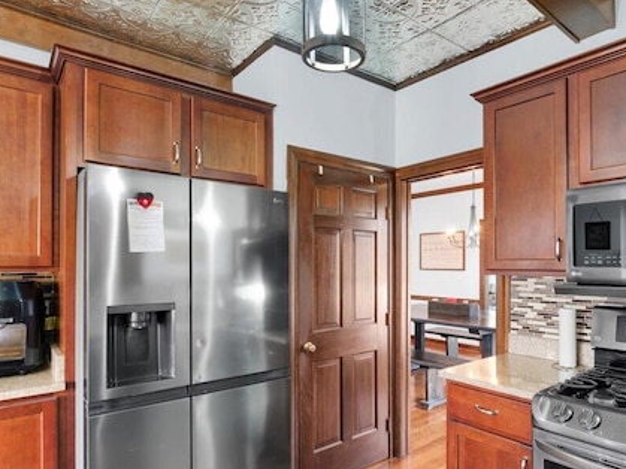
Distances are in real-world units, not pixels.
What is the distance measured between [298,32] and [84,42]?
1168mm

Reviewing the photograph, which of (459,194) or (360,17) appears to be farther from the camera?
(459,194)

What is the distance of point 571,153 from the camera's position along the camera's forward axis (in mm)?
1998

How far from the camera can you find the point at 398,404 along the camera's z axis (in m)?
3.25

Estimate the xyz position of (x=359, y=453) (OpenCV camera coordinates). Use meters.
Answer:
(0.32, 1.50, 3.03)

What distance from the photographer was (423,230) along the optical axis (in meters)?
7.69

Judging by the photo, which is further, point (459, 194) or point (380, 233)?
point (459, 194)

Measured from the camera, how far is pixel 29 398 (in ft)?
6.70

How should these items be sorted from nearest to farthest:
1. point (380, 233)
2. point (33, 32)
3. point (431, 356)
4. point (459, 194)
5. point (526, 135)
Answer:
point (526, 135), point (33, 32), point (380, 233), point (431, 356), point (459, 194)

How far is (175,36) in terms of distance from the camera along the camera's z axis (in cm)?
280

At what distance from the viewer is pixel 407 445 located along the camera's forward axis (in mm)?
3275

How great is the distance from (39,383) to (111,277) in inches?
24.4

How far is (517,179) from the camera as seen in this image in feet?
7.21

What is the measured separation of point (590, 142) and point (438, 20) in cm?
111

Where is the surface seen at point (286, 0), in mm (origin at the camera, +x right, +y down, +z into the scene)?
(-120, -1163, 2415)

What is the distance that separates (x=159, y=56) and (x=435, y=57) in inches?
67.1

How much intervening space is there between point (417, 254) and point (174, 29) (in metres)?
5.89

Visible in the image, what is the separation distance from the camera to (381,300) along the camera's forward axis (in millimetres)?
3207

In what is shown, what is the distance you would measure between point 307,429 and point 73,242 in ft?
5.50

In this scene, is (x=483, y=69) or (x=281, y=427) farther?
(x=483, y=69)

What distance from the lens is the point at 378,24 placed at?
102 inches

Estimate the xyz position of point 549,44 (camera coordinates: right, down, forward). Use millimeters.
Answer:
(1303, -1042, 2475)

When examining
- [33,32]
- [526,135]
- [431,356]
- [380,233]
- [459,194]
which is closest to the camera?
[526,135]
